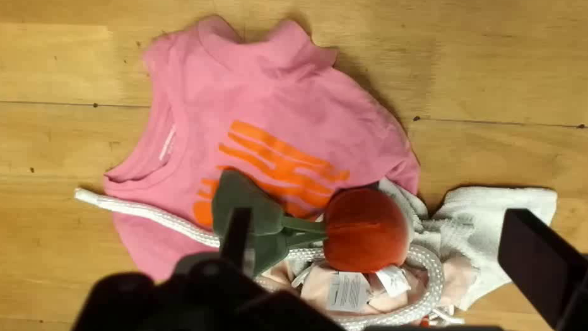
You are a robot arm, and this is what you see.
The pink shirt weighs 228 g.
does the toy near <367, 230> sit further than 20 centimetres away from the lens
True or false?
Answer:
True.
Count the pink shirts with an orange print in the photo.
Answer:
One pink shirt
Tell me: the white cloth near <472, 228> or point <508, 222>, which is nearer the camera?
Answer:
Point <508, 222>.
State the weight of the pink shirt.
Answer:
228 g
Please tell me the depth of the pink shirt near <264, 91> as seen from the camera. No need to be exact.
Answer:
Approximately 40 centimetres.
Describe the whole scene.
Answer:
A pink shirt with an orange print lies on a wooden surface, partly covered by a soft red and green toy and a white rope. A whitish cloth and some pale pink fabric are bunched up beside it. Dark gripper parts show at the bottom and right edges.
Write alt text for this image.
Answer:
A pink shirt, a red and green soft toy, a white rope and pale cloths piled on a wooden surface.
